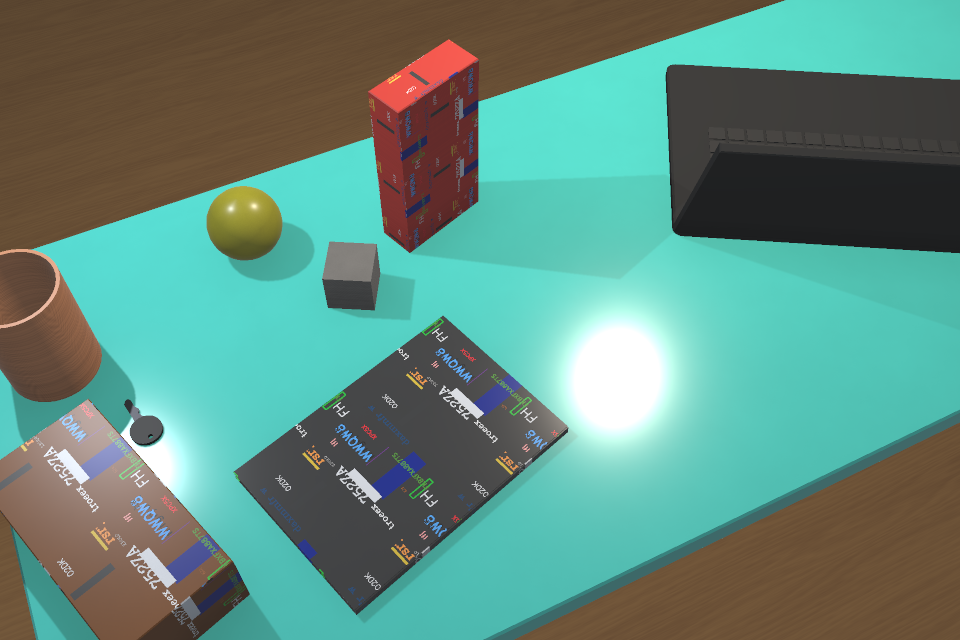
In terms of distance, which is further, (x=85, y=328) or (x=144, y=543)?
(x=85, y=328)

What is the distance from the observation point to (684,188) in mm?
959

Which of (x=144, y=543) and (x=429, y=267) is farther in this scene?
(x=429, y=267)

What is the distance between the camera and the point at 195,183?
2087 millimetres

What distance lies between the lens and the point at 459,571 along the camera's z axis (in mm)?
750

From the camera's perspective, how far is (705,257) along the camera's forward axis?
92.6cm

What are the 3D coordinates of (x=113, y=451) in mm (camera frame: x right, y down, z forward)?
(-268, 96, 735)

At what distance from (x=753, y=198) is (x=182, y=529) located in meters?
0.511

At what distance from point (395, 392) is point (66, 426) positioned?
0.252 m

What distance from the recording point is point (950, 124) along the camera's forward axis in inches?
39.80

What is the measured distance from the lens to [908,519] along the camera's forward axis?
5.441 ft

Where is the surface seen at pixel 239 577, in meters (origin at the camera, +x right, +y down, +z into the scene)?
(-0.170, 0.182, 0.709)

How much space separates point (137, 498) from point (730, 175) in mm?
500

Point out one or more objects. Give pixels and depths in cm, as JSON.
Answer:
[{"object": "key", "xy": [143, 426], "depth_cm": 81.7}, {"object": "block", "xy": [351, 275], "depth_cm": 85.9}]

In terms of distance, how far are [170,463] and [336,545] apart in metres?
0.158

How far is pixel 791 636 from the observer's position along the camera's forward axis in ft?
5.070

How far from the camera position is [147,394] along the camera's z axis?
0.838 m

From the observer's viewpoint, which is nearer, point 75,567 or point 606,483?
point 75,567
